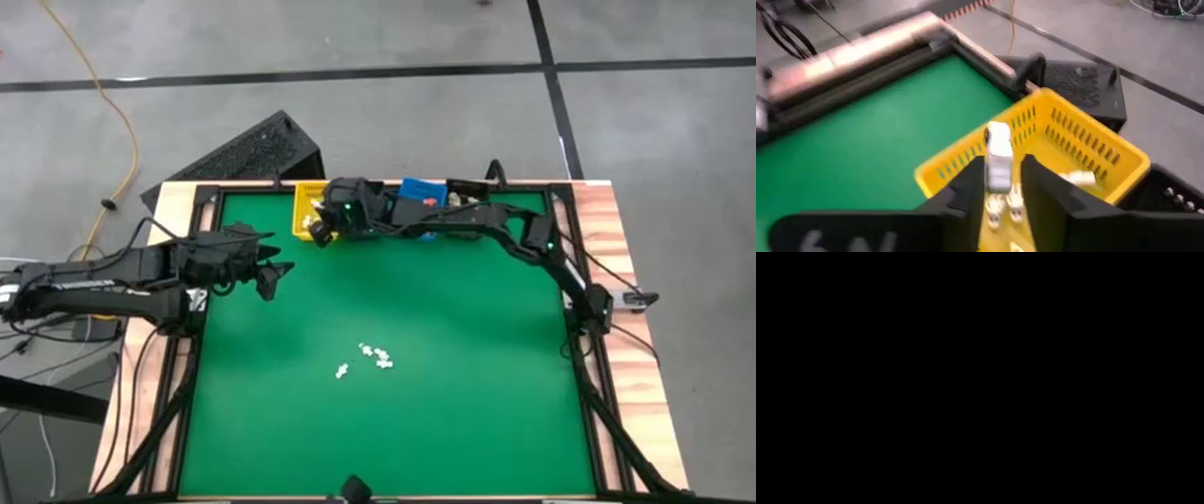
> How far do the arm's fingertips sit from the yellow bin located at (1085, 150), in m? Tell me briefly.
0.143 m, roughly.
> Could you estimate how far the white figurine located at (999, 155) is from the fingertips of the gripper, in m? Tell me briefly.
0.014 m in a straight line.
